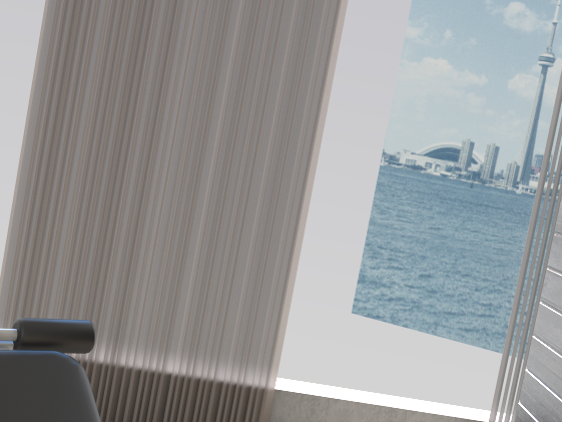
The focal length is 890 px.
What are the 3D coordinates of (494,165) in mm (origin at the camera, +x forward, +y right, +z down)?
(32536, 7932, -1684)

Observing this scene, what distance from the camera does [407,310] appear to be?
34064 millimetres

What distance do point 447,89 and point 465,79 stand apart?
2.59 feet

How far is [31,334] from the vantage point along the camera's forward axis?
214 centimetres

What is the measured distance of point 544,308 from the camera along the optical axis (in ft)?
10.1

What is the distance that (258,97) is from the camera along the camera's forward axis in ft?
11.5

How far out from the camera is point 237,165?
3.57 m

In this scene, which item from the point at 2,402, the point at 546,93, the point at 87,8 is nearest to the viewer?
the point at 2,402

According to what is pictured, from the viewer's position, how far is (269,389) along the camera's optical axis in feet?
11.9

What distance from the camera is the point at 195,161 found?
3.53 meters

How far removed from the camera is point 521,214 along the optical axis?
3202 centimetres

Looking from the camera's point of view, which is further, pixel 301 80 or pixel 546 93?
pixel 546 93

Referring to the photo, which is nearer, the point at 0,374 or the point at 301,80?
the point at 0,374

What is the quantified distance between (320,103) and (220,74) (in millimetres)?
403

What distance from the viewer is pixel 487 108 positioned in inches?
1287

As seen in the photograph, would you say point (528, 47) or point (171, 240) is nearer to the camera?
point (171, 240)

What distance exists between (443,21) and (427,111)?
137 inches

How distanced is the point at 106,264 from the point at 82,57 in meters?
0.80

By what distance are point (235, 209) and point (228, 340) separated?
53 cm

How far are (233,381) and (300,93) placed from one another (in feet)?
3.89

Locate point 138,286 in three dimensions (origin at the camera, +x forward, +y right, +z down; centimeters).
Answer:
(357, -56, 30)

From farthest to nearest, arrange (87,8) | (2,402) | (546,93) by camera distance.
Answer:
(546,93), (87,8), (2,402)

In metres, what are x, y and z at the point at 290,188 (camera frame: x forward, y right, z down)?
(3.55, 0.04, -0.09)
